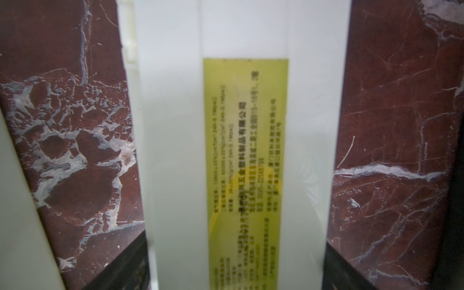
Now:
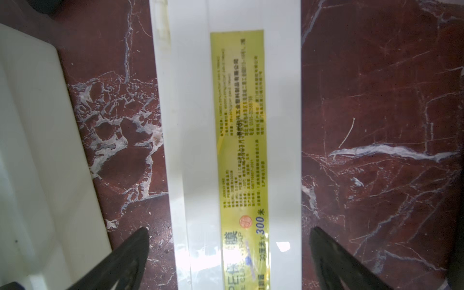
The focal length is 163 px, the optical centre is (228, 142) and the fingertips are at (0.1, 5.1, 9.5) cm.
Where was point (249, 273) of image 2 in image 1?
out of view
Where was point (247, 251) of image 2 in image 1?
out of view
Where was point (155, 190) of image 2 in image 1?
[125, 219]
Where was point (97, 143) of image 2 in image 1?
[43, 162]
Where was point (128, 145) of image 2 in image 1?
[87, 164]
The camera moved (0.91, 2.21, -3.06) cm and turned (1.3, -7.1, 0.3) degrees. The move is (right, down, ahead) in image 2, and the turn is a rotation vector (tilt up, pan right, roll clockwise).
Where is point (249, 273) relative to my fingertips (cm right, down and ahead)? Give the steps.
In image 1: out of view, so can't triangulate
Depth by eye ~ 10.8 cm
Right of the camera ~ 1.4 cm
Down from the camera ~ 8.1 cm
Offset = (right, down, depth) - fingertips = (1.4, 8.1, 10.8) - (0.1, 5.1, 9.5) = (1.3, 3.0, 1.3) cm
Would the fingertips close on that exact spot? no
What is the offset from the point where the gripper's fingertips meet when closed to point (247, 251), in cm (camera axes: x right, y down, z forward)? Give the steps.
In image 1: out of view, so can't triangulate
Depth by eye ~ 10.6 cm
Right of the camera ~ 1.3 cm
Down from the camera ~ 6.6 cm
Offset = (right, down, depth) - fingertips = (1.3, 6.6, 10.6) - (0.1, 5.1, 9.5) = (1.2, 1.5, 1.1) cm
Would the fingertips close on that exact spot? no
